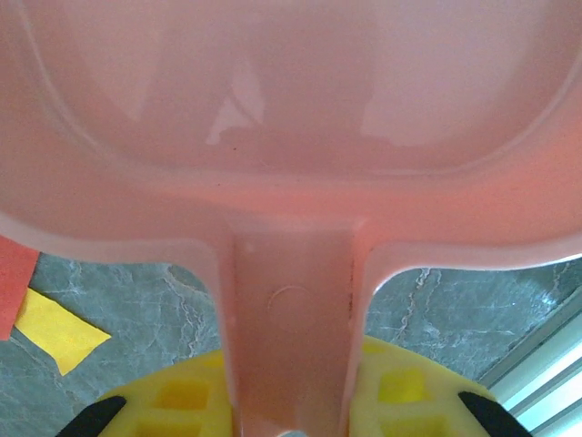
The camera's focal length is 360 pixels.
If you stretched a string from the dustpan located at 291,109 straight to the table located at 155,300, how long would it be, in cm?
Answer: ~11.0 centimeters
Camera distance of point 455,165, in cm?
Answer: ~8.2 centimeters
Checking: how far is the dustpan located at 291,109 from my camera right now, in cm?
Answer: ~8.1 centimeters
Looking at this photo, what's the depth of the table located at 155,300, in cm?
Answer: ~15.3 centimeters
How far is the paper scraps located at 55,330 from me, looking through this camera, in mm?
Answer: ~162 millimeters
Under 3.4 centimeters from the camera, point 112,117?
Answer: nope
